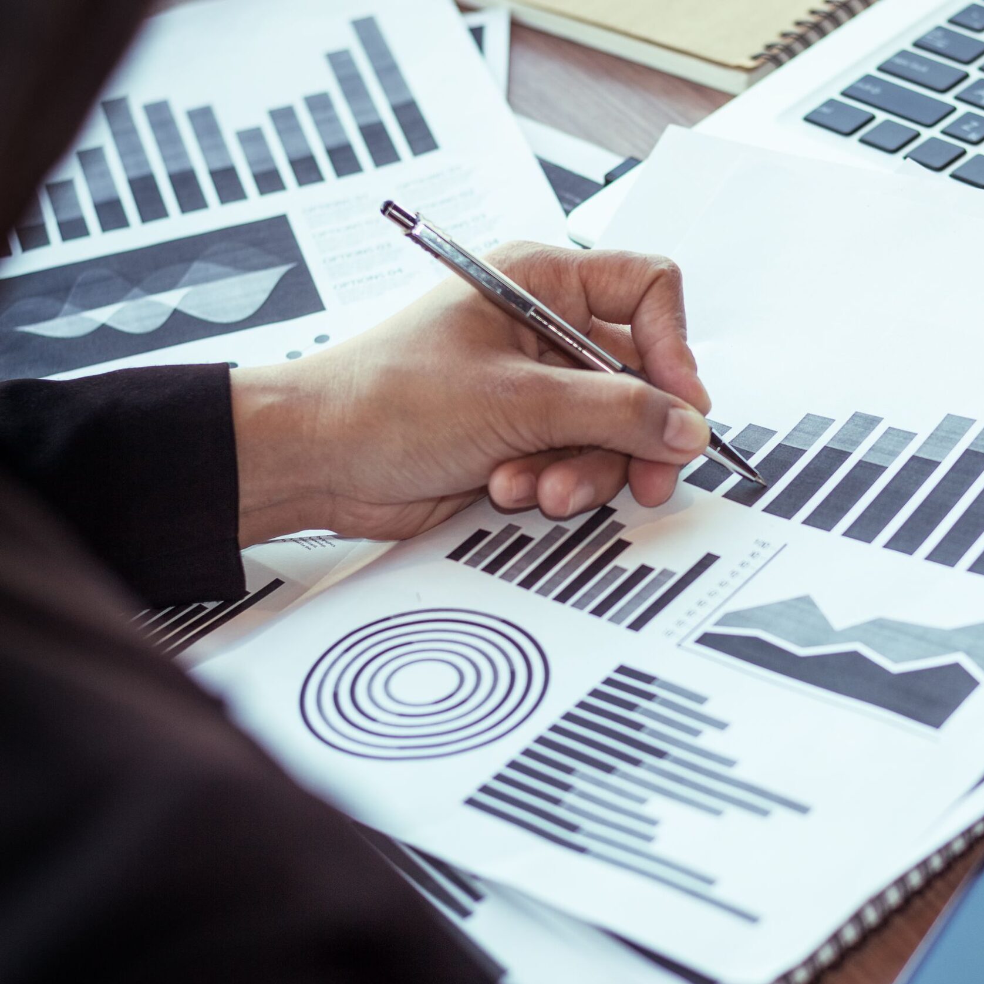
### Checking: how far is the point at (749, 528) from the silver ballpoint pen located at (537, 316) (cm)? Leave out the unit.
8.6

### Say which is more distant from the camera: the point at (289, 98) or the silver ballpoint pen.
point at (289, 98)

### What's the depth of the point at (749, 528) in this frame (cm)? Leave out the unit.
53.3

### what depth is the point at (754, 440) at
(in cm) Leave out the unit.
56.0

